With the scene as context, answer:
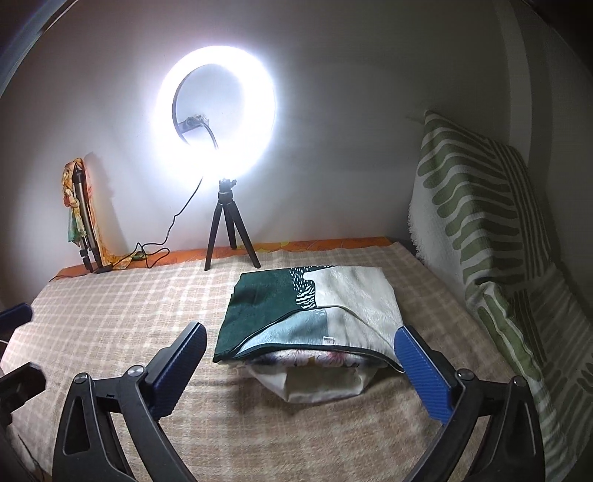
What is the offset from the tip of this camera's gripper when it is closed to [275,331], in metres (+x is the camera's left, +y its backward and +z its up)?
(0.032, -0.159, -0.064)

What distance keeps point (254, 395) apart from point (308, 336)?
109 mm

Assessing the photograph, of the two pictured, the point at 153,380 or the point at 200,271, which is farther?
the point at 200,271

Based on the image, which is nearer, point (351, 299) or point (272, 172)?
point (351, 299)

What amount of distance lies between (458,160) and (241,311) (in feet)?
2.023

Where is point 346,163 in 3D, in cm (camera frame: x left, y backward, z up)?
(-12.3, -54.5, 23.4)

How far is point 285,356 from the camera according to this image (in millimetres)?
255

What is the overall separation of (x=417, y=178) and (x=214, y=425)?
2.366 ft

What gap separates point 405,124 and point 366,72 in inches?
7.02

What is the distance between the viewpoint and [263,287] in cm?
37.6

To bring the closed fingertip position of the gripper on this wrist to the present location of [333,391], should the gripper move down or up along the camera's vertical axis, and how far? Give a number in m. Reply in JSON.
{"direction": "down", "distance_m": 0.136}

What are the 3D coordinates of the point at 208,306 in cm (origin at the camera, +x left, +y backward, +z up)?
(16.8, -39.5, -9.7)

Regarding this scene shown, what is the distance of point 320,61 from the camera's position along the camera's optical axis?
390mm

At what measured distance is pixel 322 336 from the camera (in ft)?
0.938

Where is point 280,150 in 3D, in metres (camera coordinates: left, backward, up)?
(0.044, -0.507, 0.251)

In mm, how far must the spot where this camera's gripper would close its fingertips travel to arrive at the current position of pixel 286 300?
225

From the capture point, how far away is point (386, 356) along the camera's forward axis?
0.257 m

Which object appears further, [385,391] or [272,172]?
[272,172]

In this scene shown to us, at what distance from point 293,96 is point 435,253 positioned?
0.527 metres

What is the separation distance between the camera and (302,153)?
0.518m

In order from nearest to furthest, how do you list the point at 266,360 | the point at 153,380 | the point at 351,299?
the point at 153,380 < the point at 266,360 < the point at 351,299

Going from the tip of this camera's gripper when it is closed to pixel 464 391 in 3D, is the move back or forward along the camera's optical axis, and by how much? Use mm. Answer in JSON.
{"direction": "back", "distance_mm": 77}

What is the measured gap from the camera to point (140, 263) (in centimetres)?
52.6

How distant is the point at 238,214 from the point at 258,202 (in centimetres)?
10.4

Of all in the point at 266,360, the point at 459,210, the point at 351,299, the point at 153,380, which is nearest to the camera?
the point at 153,380

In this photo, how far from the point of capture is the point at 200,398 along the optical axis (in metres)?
0.239

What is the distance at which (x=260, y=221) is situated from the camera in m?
0.595
